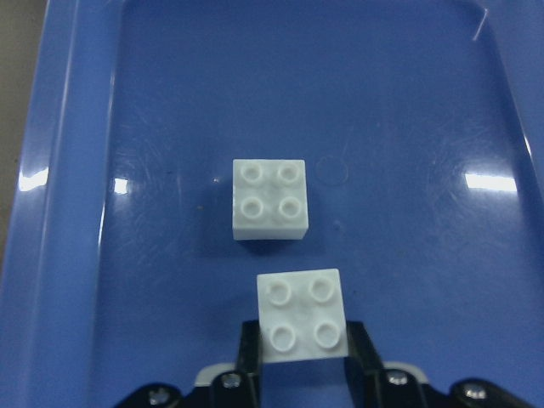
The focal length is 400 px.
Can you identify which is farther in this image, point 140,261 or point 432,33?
point 432,33

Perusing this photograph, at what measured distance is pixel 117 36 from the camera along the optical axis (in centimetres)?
21.4

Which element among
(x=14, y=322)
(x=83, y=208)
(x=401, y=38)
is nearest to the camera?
(x=14, y=322)

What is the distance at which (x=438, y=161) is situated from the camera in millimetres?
201

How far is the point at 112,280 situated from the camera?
0.563ft

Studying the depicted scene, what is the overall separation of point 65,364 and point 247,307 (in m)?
0.073

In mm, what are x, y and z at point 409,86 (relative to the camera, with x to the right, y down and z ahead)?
(74, -64, 216)

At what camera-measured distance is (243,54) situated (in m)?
0.215

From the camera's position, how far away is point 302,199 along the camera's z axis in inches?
6.61

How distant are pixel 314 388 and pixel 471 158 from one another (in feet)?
0.448

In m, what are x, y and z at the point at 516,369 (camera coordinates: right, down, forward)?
(0.105, 0.071, 0.170)

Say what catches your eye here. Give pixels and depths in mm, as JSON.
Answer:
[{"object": "glossy blue tray", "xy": [69, 170], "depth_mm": 168}]

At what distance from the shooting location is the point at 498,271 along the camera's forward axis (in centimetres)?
18.4

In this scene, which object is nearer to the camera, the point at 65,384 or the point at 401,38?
the point at 65,384

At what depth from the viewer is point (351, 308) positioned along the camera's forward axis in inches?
6.85

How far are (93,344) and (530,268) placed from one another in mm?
198

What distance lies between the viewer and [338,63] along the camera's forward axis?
0.218 meters

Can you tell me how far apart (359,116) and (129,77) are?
122mm
